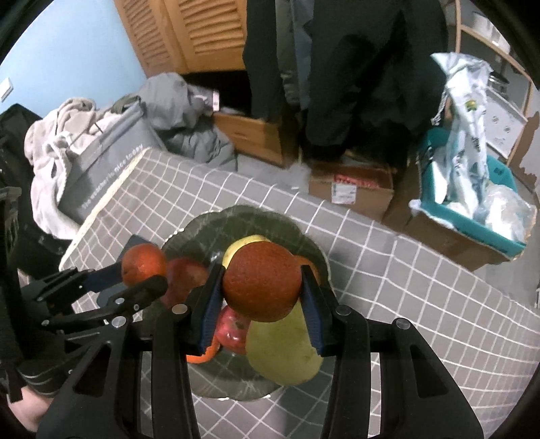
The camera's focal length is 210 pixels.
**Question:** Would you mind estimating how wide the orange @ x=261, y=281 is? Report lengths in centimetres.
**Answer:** 4 cm

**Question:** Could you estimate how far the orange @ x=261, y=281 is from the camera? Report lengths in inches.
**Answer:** 4 in

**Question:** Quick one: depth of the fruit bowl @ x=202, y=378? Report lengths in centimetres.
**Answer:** 21 cm

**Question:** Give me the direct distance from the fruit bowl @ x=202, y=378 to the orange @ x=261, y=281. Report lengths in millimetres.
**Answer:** 231 mm

